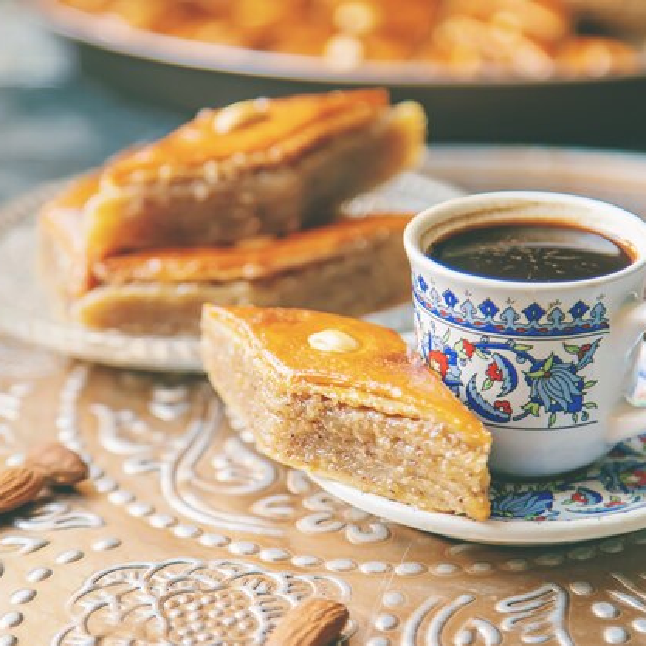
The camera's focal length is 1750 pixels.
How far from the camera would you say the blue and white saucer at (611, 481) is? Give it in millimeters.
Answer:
410 millimetres
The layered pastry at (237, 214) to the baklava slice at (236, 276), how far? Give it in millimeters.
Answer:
34 millimetres
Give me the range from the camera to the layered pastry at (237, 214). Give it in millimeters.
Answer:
511 millimetres
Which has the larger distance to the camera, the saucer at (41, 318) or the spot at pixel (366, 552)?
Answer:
The saucer at (41, 318)
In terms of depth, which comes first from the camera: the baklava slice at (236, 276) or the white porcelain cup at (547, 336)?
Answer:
The white porcelain cup
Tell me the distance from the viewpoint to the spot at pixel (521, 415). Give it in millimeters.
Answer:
406 millimetres
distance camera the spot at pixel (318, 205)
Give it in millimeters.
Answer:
538 millimetres
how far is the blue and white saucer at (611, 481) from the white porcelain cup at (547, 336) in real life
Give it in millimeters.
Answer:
39 millimetres
